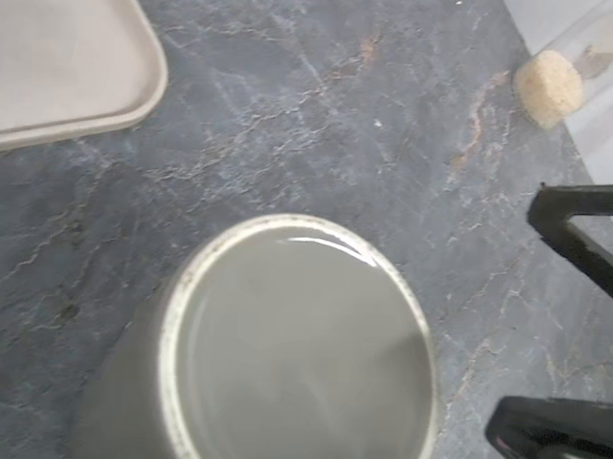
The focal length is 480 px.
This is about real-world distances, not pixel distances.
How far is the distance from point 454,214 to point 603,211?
0.178 m

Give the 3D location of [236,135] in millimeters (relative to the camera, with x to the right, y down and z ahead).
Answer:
(-33, -44, 272)

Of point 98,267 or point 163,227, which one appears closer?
point 98,267

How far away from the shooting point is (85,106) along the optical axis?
0.234 metres

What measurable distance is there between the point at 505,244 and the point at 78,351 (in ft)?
0.968

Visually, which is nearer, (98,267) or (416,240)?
(98,267)

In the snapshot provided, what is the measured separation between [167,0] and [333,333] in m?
0.226

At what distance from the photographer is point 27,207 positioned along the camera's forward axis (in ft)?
0.687

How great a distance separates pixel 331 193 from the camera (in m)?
0.290

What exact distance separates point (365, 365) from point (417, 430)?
2.1cm

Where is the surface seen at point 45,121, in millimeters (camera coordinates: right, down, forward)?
(-102, -38, 224)

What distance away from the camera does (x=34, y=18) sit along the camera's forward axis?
24.0 centimetres

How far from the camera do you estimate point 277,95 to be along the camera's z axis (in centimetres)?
29.8

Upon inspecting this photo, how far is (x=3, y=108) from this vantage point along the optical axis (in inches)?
8.59

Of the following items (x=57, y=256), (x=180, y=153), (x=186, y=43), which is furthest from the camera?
(x=186, y=43)

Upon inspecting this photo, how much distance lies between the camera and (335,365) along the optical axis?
0.116 meters

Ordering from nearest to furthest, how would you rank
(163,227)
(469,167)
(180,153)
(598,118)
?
(163,227)
(180,153)
(469,167)
(598,118)

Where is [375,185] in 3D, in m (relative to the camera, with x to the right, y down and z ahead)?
(0.047, -0.025, 0.311)

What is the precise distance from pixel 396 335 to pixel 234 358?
0.148 ft

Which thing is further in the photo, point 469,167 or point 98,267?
point 469,167

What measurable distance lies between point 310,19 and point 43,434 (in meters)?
0.271

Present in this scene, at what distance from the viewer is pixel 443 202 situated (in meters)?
0.340

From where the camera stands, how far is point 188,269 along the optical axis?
0.347ft
